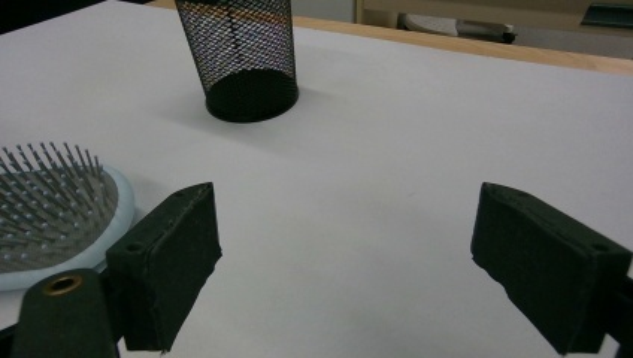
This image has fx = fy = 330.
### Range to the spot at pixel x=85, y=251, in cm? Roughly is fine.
17 cm

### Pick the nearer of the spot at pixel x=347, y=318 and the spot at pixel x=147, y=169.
The spot at pixel x=347, y=318

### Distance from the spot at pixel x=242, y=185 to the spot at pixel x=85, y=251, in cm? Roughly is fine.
9 cm

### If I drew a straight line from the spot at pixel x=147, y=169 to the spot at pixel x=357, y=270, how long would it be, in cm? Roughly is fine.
16 cm

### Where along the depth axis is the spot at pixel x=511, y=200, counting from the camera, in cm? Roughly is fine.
8 cm

